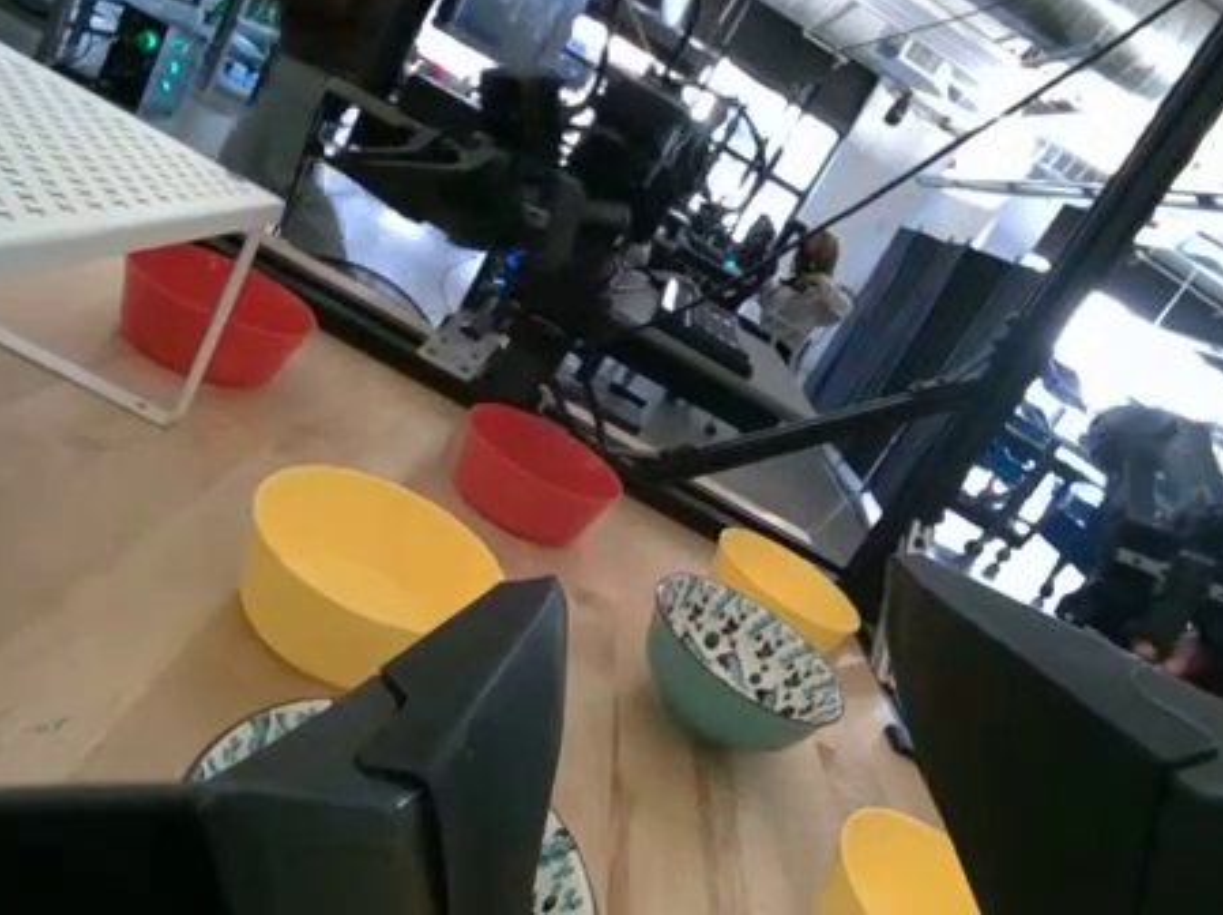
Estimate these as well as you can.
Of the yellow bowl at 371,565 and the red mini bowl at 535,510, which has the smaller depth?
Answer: yellow bowl
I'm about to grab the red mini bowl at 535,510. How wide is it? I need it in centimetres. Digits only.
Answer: 9.9
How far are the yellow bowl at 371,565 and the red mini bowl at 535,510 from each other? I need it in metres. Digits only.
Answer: 0.154
